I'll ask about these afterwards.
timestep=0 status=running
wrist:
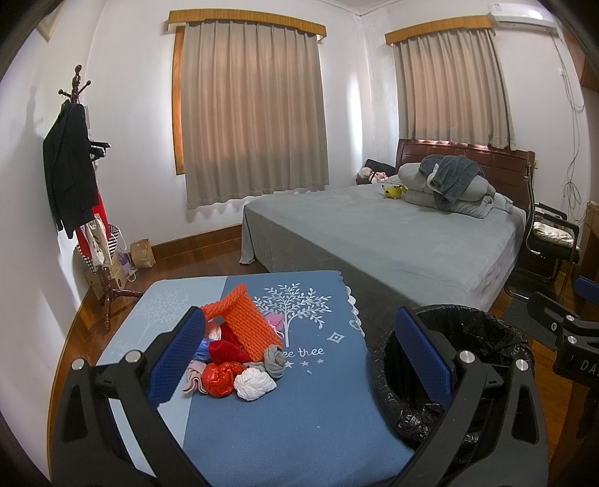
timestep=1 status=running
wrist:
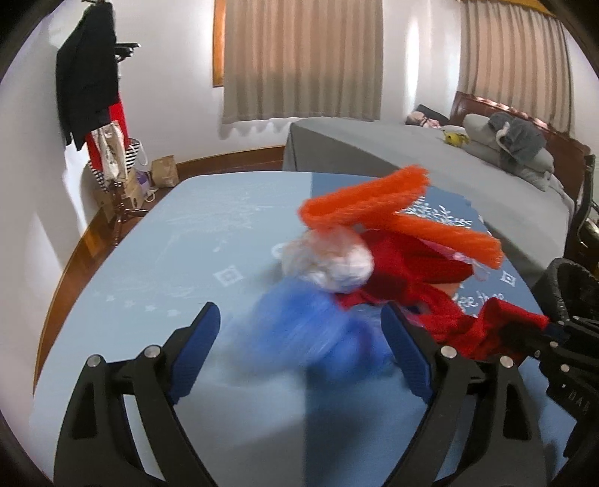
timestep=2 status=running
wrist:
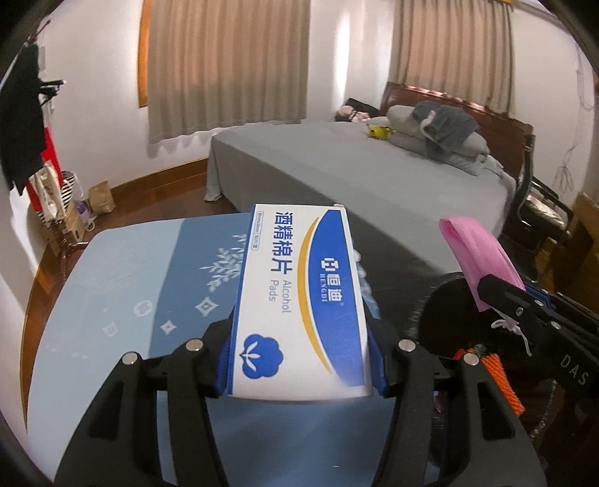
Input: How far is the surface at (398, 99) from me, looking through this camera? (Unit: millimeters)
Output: 2106
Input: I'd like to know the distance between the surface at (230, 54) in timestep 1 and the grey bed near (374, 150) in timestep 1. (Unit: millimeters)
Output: 1479
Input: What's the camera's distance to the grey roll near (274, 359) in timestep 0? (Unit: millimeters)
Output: 321
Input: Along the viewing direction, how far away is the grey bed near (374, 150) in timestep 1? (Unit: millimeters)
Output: 894
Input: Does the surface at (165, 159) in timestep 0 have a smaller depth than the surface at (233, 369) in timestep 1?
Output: no
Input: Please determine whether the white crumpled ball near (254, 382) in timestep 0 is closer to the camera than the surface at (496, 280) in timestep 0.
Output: yes
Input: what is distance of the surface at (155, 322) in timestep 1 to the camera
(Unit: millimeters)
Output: 168
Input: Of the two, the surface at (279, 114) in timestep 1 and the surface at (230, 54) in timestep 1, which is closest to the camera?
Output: surface at (230, 54) in timestep 1
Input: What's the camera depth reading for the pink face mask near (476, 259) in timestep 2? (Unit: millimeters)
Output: 124
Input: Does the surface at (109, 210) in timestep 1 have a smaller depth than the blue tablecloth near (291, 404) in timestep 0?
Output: no
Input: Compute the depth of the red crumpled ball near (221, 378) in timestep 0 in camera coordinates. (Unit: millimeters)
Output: 291
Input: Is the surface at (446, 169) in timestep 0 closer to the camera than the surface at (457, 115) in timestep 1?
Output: yes
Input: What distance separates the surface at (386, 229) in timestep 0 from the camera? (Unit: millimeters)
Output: 1082
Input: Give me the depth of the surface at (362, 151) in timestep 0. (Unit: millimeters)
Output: 2973
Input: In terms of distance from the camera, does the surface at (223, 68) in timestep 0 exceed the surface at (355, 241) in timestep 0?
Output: yes
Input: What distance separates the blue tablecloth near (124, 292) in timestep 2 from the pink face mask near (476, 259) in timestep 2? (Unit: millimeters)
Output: 441
